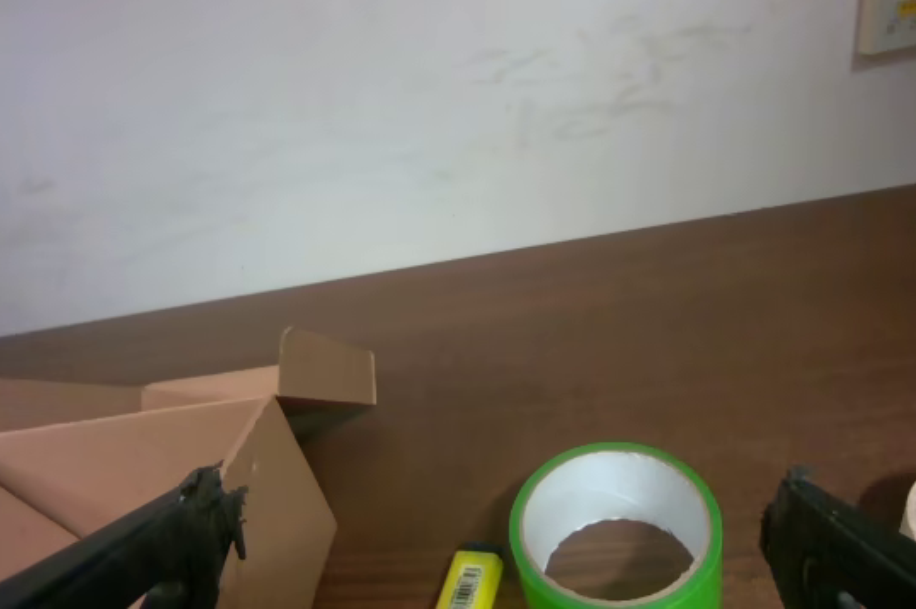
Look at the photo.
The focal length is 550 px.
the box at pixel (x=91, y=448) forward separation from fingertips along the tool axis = 6 in
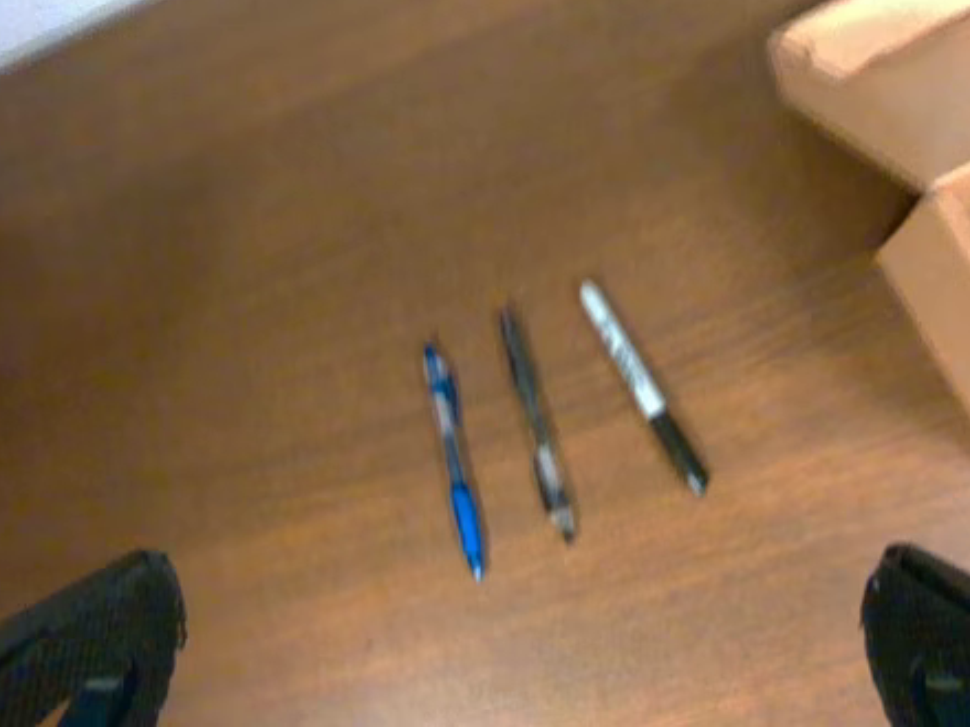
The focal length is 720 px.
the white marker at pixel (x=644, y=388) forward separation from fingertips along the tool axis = 11 in
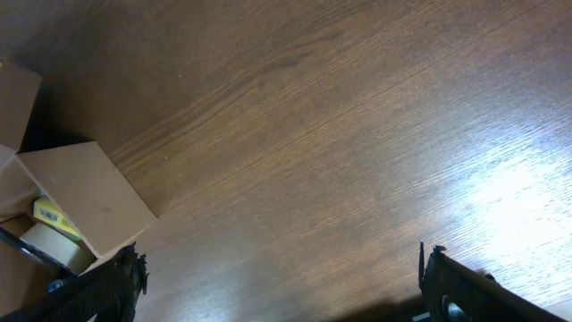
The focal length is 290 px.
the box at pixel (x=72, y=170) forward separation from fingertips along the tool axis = 9 in
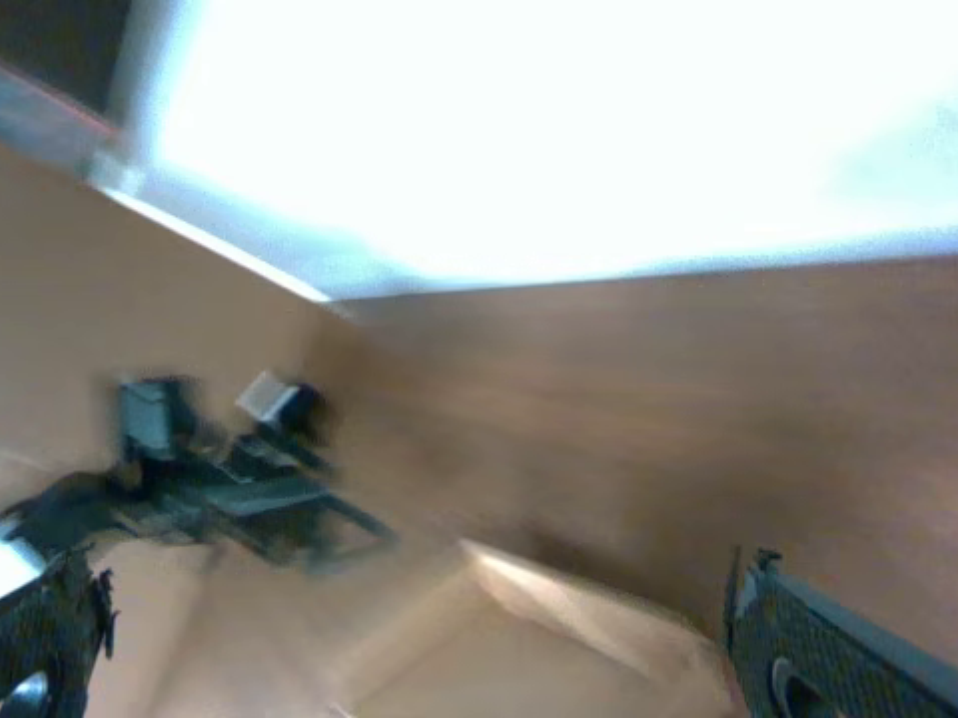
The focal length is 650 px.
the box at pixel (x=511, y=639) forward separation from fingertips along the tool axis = 9 in
